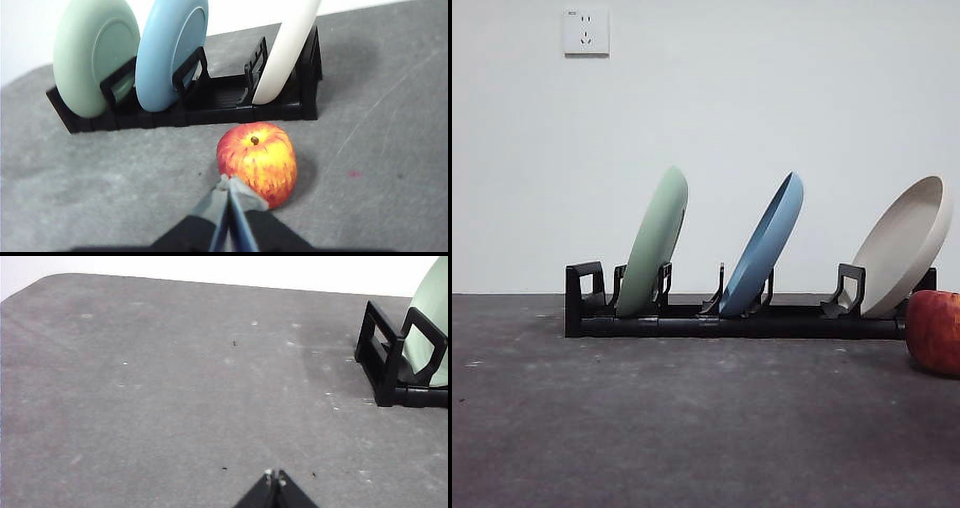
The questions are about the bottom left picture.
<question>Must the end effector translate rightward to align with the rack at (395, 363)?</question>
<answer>yes</answer>
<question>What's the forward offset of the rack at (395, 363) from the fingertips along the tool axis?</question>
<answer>289 mm</answer>
